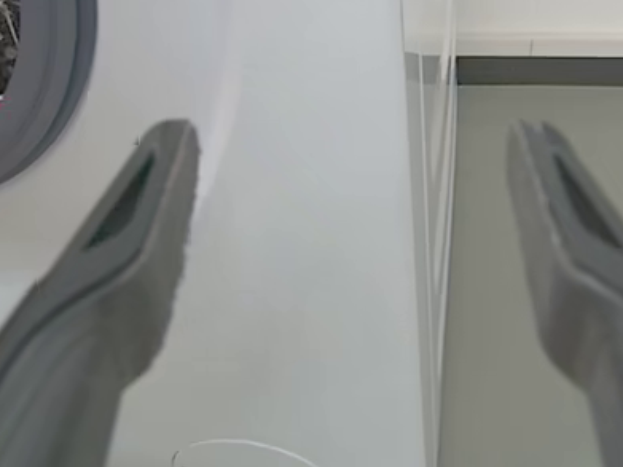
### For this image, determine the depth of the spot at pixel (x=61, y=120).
I'd estimate 379 millimetres.

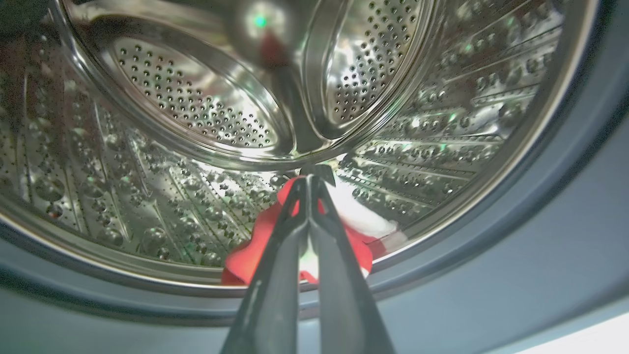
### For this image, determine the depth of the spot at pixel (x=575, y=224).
I'd estimate 121 millimetres.

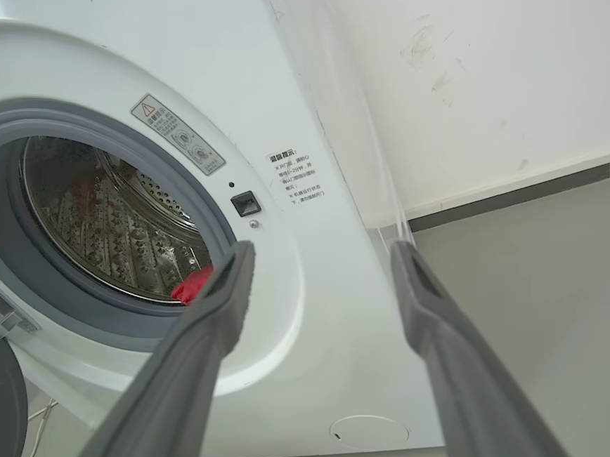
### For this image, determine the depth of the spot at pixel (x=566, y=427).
I'd estimate 461 millimetres.

